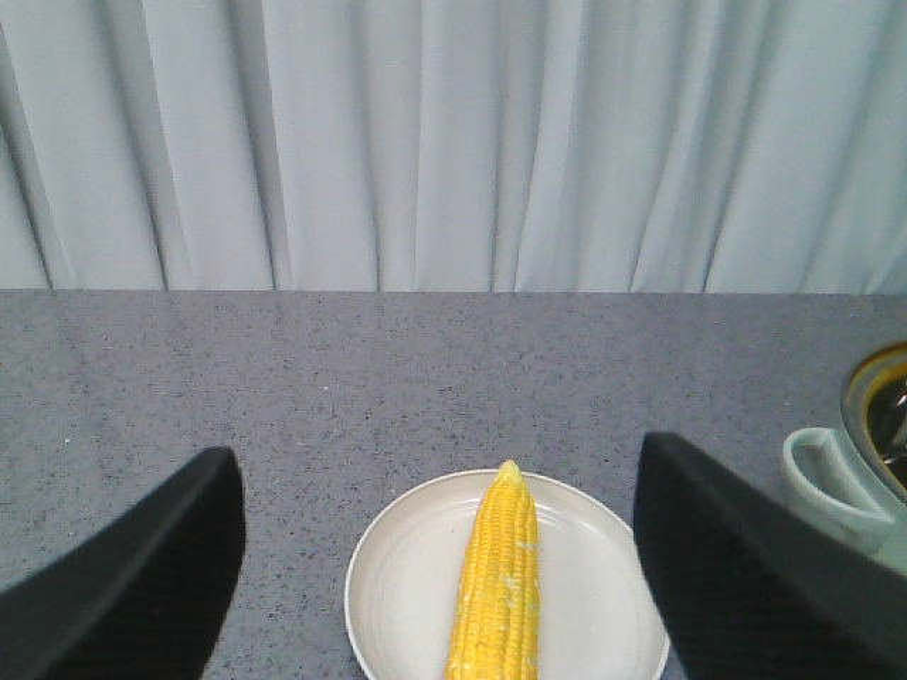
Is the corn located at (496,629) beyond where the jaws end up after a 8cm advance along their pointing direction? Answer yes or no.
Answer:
yes
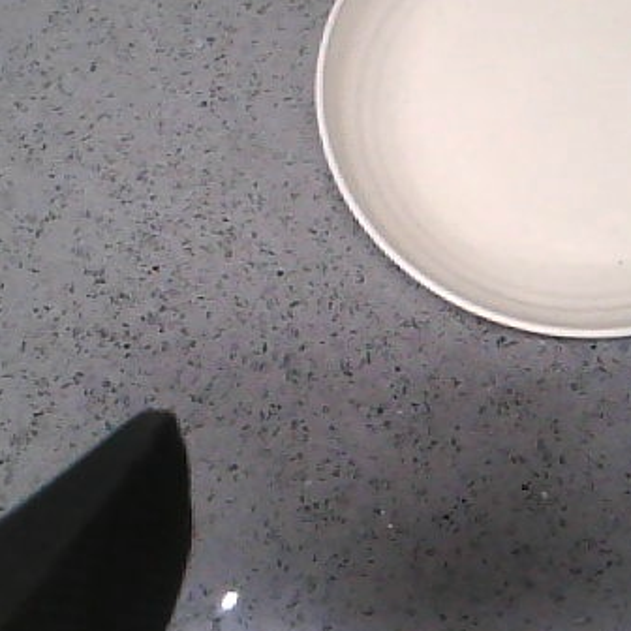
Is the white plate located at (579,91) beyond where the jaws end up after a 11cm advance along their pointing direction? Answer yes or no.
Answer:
yes
